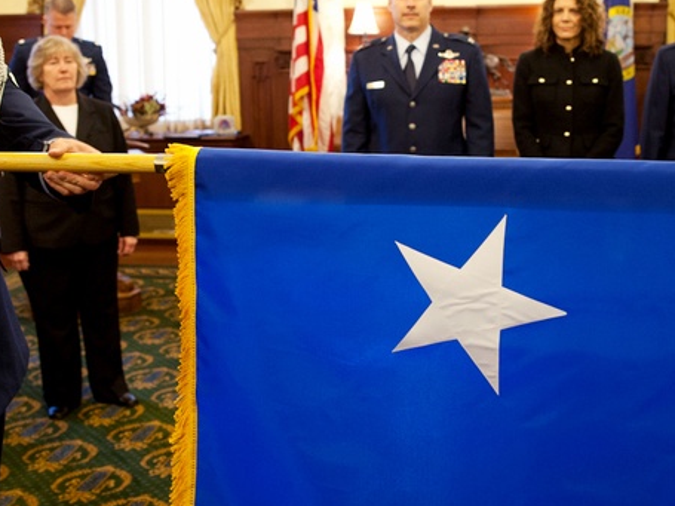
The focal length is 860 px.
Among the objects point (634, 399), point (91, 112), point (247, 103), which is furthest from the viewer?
point (247, 103)

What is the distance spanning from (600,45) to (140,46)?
17.5ft

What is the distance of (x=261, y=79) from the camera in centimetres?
788

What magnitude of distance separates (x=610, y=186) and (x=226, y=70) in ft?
22.9

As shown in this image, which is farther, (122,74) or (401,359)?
(122,74)

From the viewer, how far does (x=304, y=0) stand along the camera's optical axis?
270 inches

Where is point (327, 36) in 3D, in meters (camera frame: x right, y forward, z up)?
(-0.09, 7.39, 1.89)

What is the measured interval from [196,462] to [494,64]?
614 cm

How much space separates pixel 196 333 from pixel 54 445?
85.4 inches

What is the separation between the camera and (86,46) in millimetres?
5383

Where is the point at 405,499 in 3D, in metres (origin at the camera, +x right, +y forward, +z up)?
(0.12, 1.46, -0.41)

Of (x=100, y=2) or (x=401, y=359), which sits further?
(x=100, y=2)

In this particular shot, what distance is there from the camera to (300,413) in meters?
1.50

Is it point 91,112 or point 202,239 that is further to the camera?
point 91,112

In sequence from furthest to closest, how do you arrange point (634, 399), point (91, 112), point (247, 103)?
point (247, 103) → point (91, 112) → point (634, 399)

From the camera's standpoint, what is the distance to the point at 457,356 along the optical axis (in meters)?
1.41

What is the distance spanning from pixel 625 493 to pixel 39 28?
25.9 feet

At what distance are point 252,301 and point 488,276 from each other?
0.41 metres

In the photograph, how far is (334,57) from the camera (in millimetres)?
7376

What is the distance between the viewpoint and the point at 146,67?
8.19 m

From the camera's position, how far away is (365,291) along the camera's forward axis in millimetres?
1446

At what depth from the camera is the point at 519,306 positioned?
137 centimetres

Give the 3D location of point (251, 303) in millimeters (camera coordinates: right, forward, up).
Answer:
(-145, 1510, -84)
